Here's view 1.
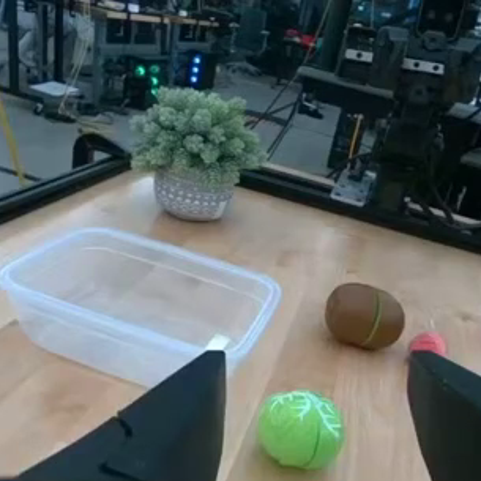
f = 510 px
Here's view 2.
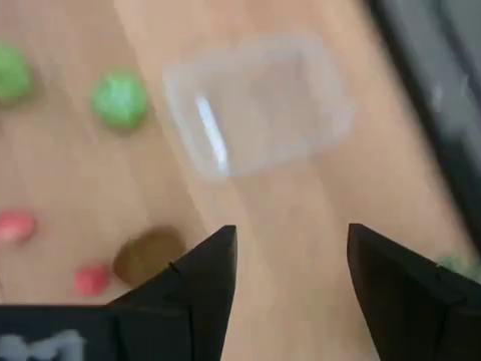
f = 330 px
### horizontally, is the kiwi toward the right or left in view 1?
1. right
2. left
1.

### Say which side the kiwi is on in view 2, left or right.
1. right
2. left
2.

